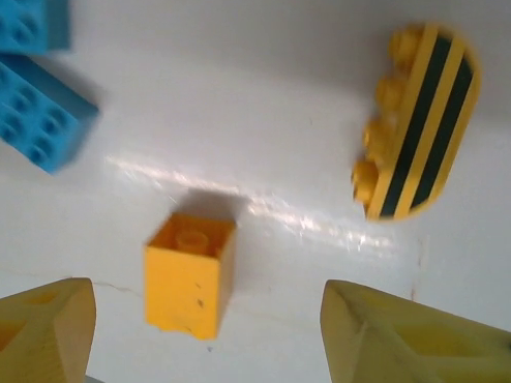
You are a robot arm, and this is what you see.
If x runs from the photo's left edge rightward, is the yellow cube seen at (190, 273)'s x minus the black-striped yellow brick seen at (417, 136)'s x positive?

no

When handing tools across in bottom-to-top image order, which of the yellow cube seen at (190, 273) or the black-striped yellow brick seen at (417, 136) passes over first?

the yellow cube

Gripper's trailing side when heading for the black-striped yellow brick seen at (417, 136), camera view: left or right?

left

